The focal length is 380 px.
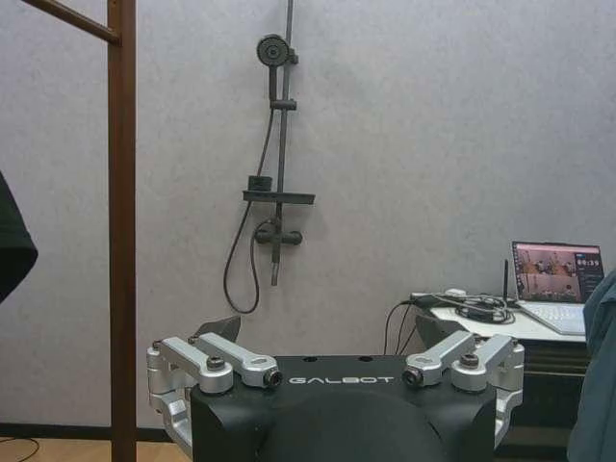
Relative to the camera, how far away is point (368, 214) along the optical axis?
1634 mm

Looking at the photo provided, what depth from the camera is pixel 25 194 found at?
5.272 ft

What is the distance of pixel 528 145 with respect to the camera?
1.615 m

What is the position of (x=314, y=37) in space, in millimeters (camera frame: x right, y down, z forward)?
(15, -827, 1561)

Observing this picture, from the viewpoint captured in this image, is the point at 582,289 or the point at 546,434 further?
the point at 582,289

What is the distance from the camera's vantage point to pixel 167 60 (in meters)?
1.562

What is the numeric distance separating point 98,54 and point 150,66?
220mm

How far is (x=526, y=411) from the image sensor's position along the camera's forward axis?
1221 mm

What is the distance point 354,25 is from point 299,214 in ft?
2.665

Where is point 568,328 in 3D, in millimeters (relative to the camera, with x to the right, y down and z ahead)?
(815, 290, 1193)

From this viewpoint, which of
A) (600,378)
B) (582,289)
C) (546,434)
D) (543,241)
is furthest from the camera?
(543,241)

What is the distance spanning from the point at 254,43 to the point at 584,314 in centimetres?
149.6

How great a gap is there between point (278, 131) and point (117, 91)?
0.887m

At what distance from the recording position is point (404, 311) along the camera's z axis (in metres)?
1.651

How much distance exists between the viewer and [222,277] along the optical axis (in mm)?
1649

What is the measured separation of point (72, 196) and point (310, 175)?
3.349ft

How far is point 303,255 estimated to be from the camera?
1.647 metres

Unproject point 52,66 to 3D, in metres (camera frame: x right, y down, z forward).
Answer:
(-1.073, -0.707, 1.559)

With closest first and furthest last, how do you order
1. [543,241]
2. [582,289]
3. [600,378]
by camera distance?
[600,378]
[582,289]
[543,241]

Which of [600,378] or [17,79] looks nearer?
[600,378]

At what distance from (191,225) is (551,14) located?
1744 millimetres

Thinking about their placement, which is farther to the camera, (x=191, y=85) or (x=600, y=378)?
(x=191, y=85)

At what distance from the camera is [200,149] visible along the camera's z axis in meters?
1.598
